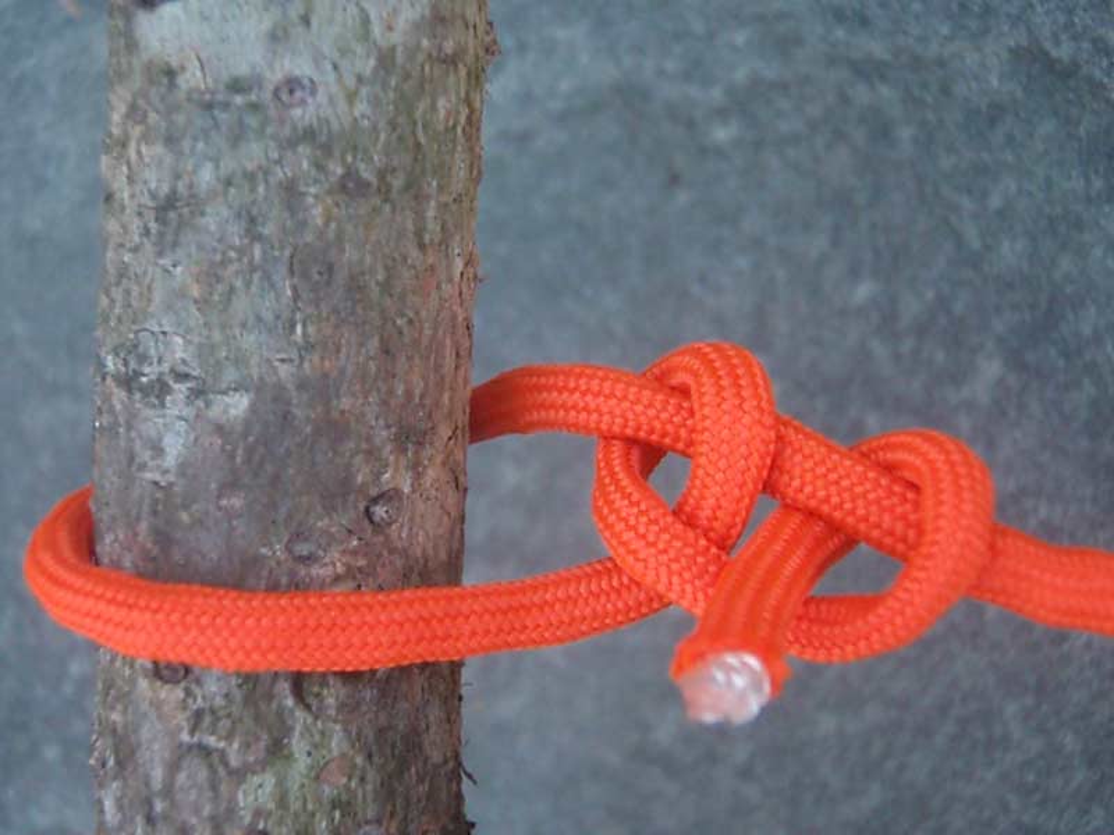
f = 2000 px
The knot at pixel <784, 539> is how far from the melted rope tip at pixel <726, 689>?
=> 20 millimeters.
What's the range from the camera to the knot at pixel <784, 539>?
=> 128 millimeters.
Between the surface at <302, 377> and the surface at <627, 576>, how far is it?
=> 26 millimeters.
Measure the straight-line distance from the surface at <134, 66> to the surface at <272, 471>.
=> 25 millimeters.
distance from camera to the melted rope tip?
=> 111 millimeters.
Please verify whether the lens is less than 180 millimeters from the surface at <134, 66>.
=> Yep.
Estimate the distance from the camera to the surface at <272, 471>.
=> 120 millimeters.
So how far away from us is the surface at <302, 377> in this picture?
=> 120 millimeters.
